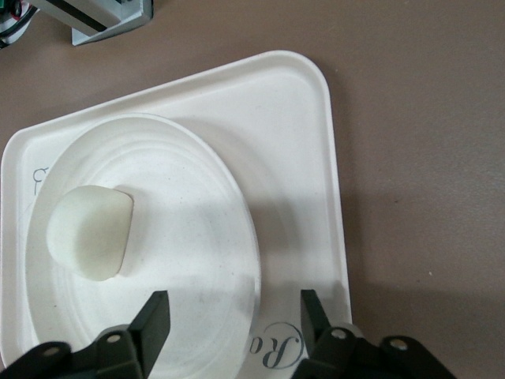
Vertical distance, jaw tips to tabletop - 0.027 meters
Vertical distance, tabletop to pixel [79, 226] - 0.046 meters
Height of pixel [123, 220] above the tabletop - 0.016 meters
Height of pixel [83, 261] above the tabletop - 0.041 meters
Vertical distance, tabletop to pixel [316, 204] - 0.000 meters
